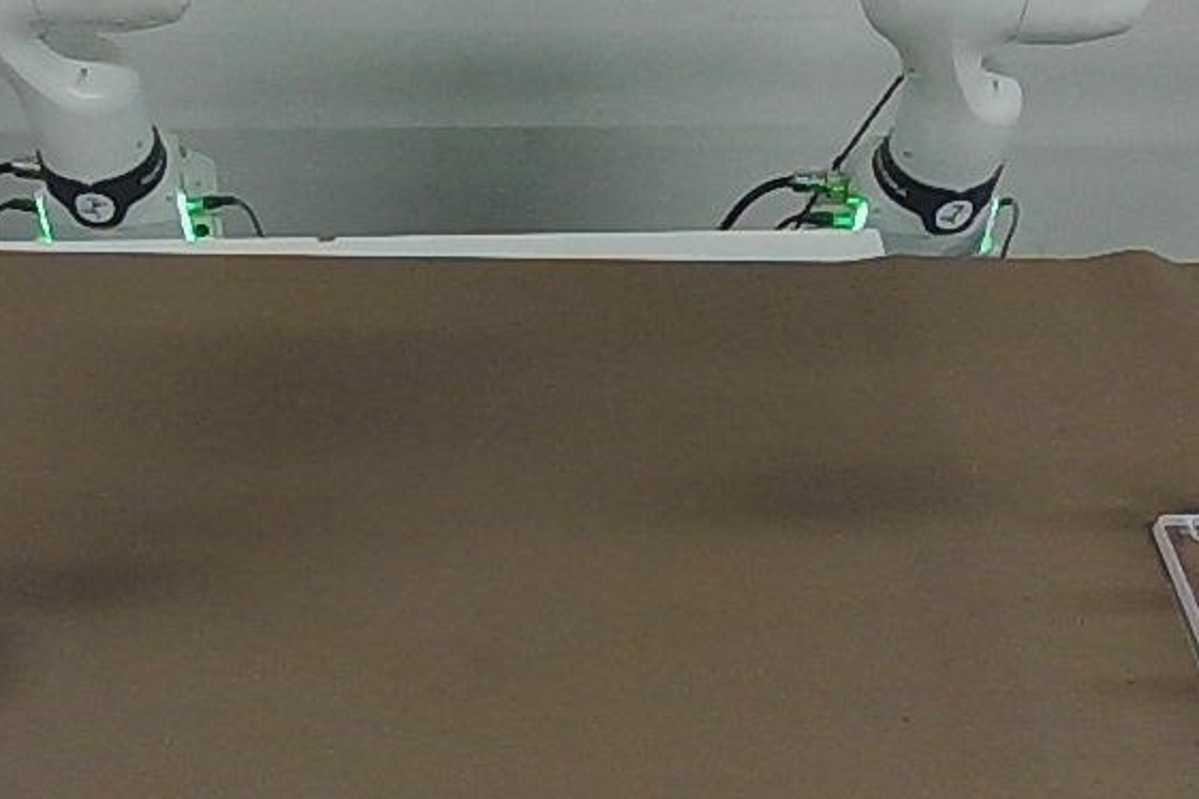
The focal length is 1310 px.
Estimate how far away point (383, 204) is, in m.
2.002
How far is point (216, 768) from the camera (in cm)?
94.0
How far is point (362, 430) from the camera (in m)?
1.119
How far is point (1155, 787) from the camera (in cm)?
94.1
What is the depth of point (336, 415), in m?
1.133
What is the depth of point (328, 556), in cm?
104.6
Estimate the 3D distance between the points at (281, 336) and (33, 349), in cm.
21.9
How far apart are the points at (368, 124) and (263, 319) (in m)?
0.771
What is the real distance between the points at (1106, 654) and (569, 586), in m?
0.411
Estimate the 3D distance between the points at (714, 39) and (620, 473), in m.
0.925
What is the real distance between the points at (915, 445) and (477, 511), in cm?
37.9
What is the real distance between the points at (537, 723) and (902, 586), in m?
0.316
